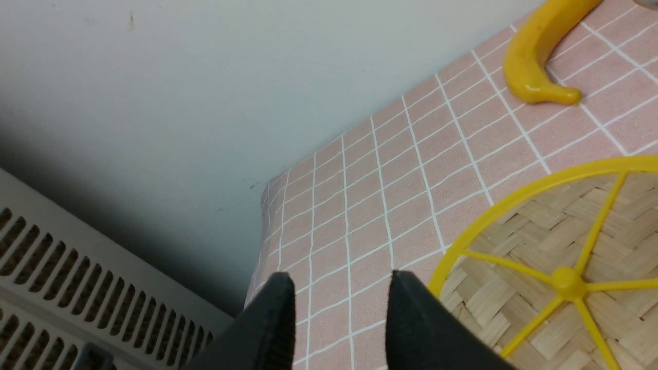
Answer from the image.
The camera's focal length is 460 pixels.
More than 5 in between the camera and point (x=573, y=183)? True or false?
true
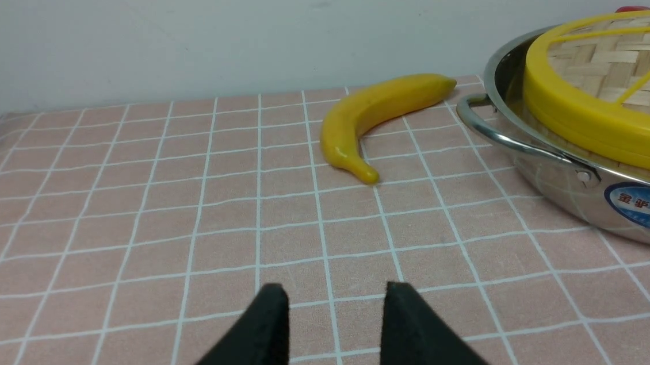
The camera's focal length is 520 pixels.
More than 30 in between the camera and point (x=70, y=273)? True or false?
false
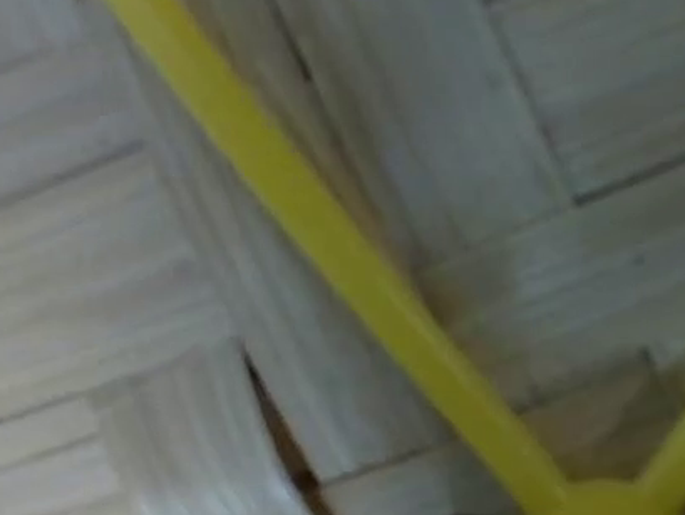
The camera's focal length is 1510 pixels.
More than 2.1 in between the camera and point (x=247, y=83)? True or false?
true
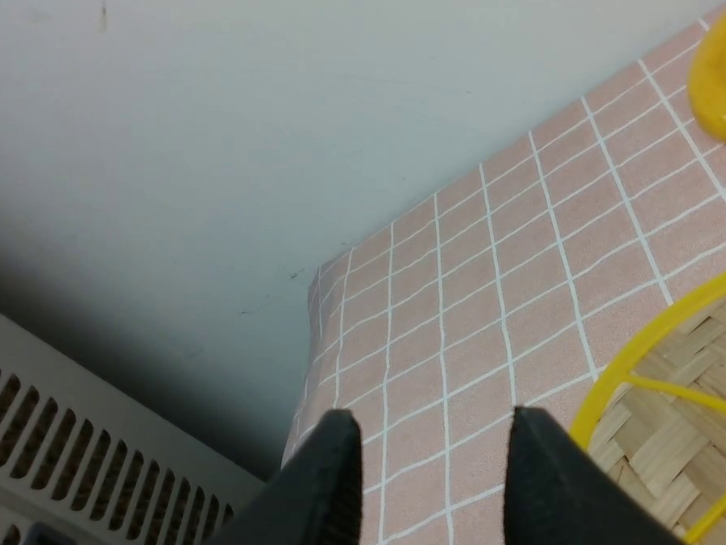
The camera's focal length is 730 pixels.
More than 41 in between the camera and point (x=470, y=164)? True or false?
false
